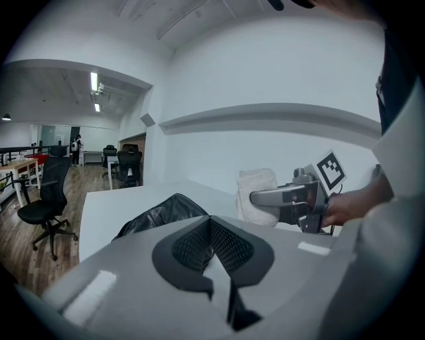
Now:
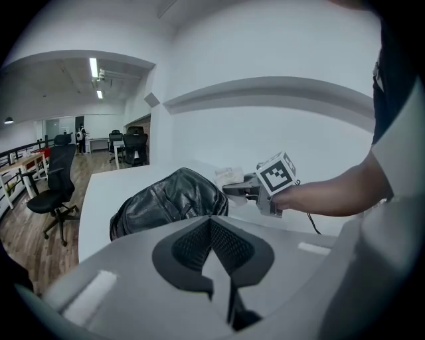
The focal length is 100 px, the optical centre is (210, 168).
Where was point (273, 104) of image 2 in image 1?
[261, 128]
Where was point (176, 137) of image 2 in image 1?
[170, 157]
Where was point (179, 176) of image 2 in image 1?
[174, 202]
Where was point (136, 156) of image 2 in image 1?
[129, 173]
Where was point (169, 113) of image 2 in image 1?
[164, 133]
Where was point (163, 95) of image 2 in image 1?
[159, 116]
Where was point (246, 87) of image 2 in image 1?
[236, 113]
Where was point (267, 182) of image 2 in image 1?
moved
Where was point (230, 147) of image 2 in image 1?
[222, 168]
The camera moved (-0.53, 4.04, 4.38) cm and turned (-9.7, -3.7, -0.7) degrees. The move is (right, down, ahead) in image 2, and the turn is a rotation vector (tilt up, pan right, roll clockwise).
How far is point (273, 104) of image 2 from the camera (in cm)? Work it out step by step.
In image 1: (261, 128)
Lens distortion: too large to triangulate
Estimated depth ≈ 60.3 cm
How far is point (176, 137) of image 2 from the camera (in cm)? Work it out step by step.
In image 1: (170, 157)
Lens distortion: small
Without the rotation = (170, 157) rotated by (9.7, 3.7, 0.7) degrees = (176, 139)
Disparity in y = 139 - 137 = 2 px, too small to triangulate
Estimated depth ≈ 138.5 cm
